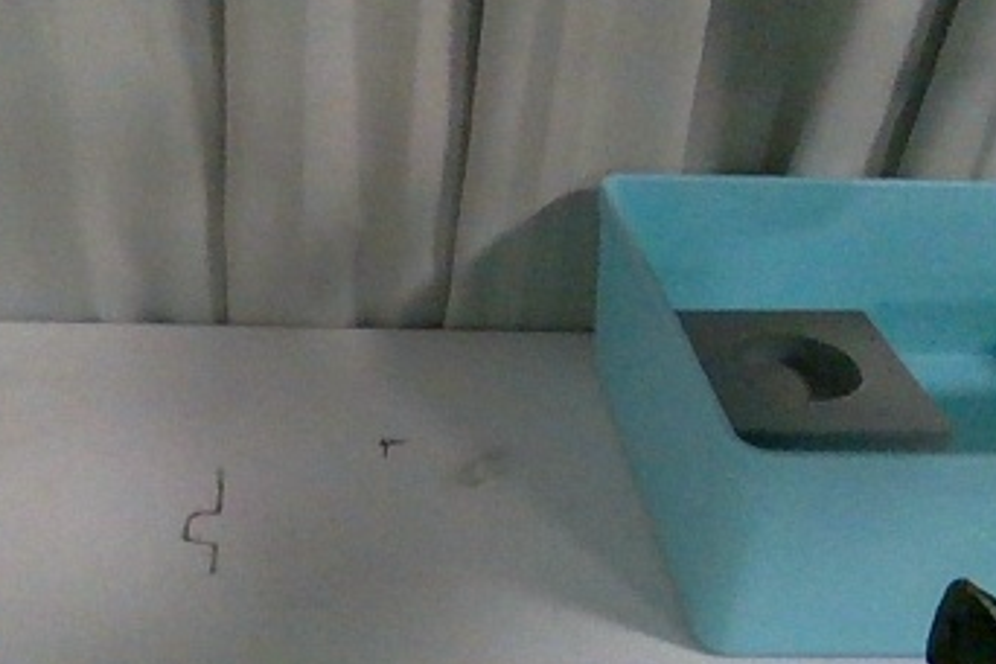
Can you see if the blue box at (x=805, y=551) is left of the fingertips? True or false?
False
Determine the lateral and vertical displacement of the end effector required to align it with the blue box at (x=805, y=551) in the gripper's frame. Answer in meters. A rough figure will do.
Right by 0.16 m; down by 0.20 m
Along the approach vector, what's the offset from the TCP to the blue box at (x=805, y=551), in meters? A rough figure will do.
Approx. 0.24 m
